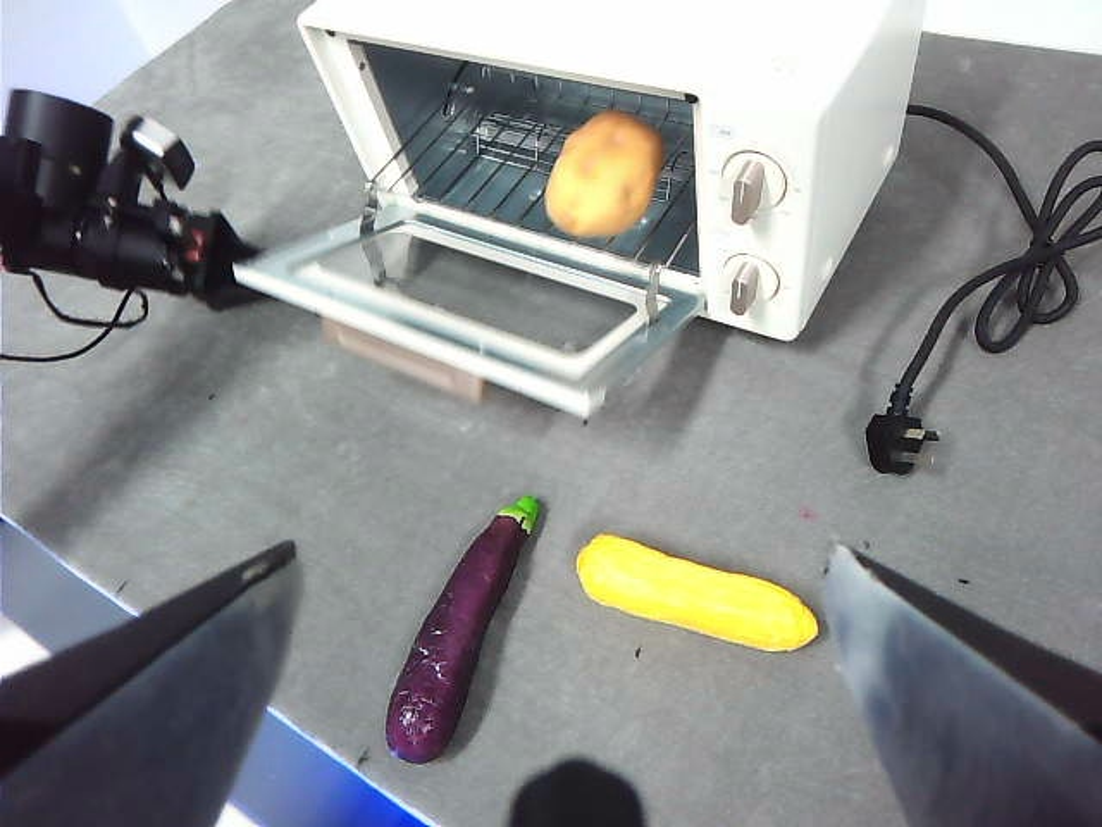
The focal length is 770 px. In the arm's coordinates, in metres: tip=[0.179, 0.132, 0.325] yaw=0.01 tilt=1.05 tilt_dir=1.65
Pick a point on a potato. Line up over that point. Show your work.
Potato: pixel (608, 171)
Where the gripper would land: below the picture
Error right in the picture: about 0.007 m
Error up in the picture: about 0.349 m
Picture right, in the arm's axes = (cos(yaw), sin(yaw)) = (cos(0.01), sin(0.01)) = (1.000, 0.010)
Picture up, in the arm's axes = (-sin(yaw), cos(yaw)) = (-0.010, 1.000)
Move = error right * picture right + error up * picture up = 0.007 * (1.000, 0.010) + 0.349 * (-0.010, 1.000) = (0.004, 0.349) m
New position = tip + move = (0.179, 0.132) + (0.004, 0.349) = (0.183, 0.481) m
Distance to move = sqrt(0.004^2 + 0.349^2) = 0.349 m
Already lined up (within 0.02 m)? 0.349 >= 0.02, so no
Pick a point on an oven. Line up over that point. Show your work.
Oven: pixel (811, 102)
Where the gripper would land: below the picture
Error right in the picture: about 0.109 m
Error up in the picture: about 0.291 m
Picture right, in the arm's axes = (cos(yaw), sin(yaw)) = (cos(0.01), sin(0.01)) = (1.000, 0.010)
Picture up, in the arm's axes = (-sin(yaw), cos(yaw)) = (-0.010, 1.000)
Move = error right * picture right + error up * picture up = 0.109 * (1.000, 0.010) + 0.291 * (-0.010, 1.000) = (0.106, 0.292) m
New position = tip + move = (0.179, 0.132) + (0.106, 0.292) = (0.285, 0.424) m
Distance to move = sqrt(0.106^2 + 0.292^2) = 0.311 m
Already lined up (within 0.02 m)? 0.311 >= 0.02, so no
